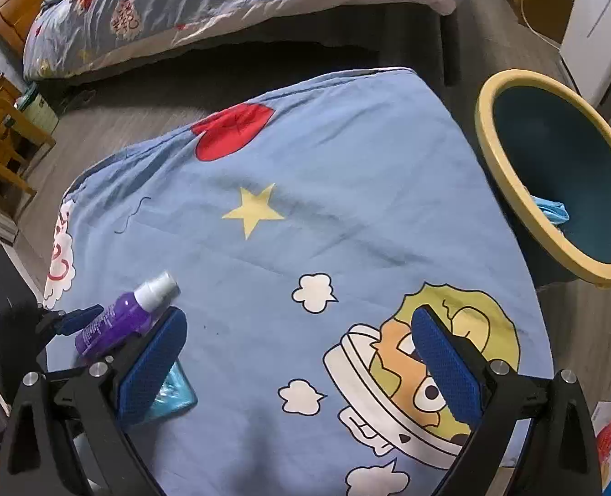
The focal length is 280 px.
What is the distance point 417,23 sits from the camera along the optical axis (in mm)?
317

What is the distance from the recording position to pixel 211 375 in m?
0.196

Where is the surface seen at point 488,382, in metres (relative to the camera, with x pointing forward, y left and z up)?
(0.065, -0.056, -0.042)

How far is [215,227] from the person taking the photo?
0.240m

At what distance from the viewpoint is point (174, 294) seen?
225 mm

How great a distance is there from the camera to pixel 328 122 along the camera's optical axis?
254 mm

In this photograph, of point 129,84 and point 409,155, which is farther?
point 129,84

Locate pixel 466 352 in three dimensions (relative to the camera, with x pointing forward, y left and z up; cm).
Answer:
(7.9, -5.5, -3.6)

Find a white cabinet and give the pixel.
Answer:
[599, 27]

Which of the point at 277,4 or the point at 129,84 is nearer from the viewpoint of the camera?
the point at 277,4

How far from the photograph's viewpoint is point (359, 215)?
21.8cm

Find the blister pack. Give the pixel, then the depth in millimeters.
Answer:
[179,396], 186 millimeters

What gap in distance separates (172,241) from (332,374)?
18.3 centimetres

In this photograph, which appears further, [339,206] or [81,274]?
[81,274]

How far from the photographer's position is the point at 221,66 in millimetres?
699

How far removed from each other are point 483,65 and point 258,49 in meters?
0.684

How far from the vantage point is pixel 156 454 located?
0.172 meters

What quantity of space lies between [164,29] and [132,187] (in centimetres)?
51.4

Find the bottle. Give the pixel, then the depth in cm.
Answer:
[120,323], 19.5 cm

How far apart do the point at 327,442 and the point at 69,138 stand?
4.386ft
